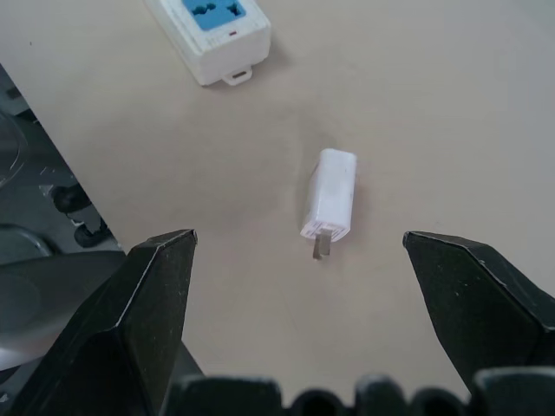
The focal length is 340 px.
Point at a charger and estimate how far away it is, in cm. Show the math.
Pixel: (334, 195)
Edges: (319, 258), (341, 151)
Span in the image = sqrt((341 - 319)^2 + (258 - 151)^2) = 109 px
Real span ≈ 6.3 cm
Depth = focal length * real span / span in the image = 340 * 6.3 / 109 = 19.7 cm
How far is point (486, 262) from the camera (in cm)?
7.0
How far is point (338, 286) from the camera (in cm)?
20.2
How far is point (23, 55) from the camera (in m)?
0.233
